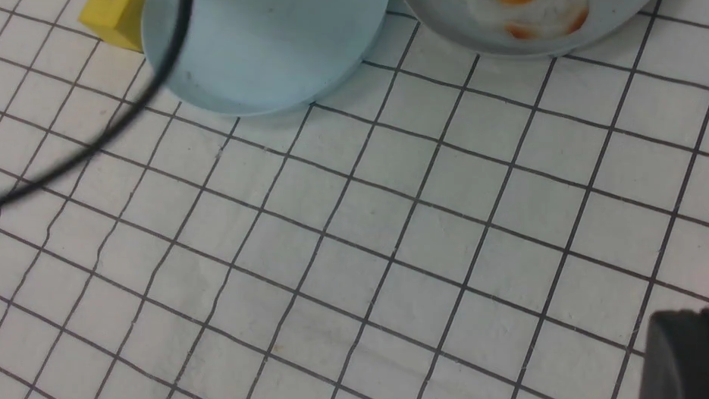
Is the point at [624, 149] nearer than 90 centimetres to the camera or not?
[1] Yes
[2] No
[1] Yes
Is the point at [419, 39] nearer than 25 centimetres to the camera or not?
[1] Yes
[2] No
[2] No
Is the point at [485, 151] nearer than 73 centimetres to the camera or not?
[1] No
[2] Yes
[2] Yes
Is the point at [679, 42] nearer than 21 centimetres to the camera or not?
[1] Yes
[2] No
[2] No
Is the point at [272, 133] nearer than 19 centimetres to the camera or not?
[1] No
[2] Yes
[1] No
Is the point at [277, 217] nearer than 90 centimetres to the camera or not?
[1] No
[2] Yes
[2] Yes
